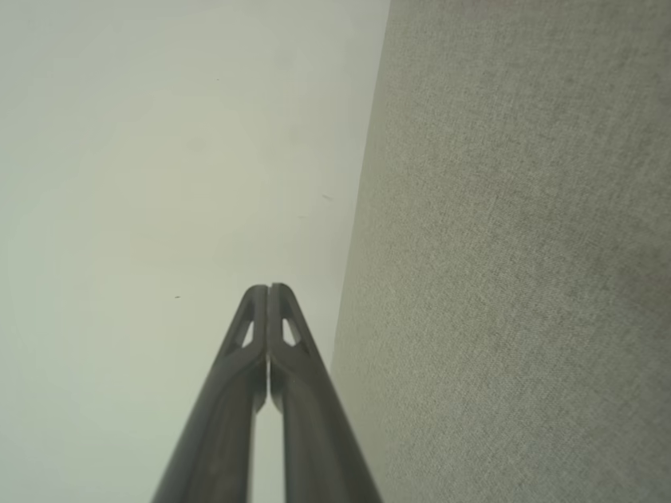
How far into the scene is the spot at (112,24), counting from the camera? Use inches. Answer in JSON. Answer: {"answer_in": 18.5}
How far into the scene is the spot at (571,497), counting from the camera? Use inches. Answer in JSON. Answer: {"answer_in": 6.1}
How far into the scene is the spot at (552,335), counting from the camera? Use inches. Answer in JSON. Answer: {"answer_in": 6.7}
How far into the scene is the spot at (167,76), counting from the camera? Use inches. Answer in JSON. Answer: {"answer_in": 20.0}
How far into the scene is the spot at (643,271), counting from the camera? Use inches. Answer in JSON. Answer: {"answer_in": 5.5}
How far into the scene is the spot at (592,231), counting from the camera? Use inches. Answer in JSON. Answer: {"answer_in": 6.2}
